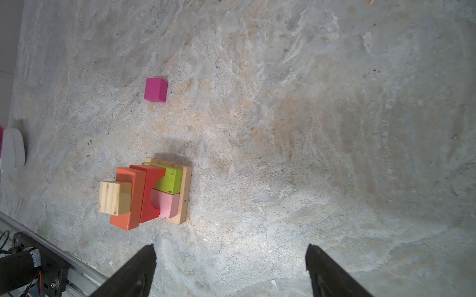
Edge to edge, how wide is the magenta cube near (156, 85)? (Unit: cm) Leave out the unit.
3.3
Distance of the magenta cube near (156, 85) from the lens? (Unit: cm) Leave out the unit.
24.9
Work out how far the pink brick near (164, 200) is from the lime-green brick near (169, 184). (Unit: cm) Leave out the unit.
2.2
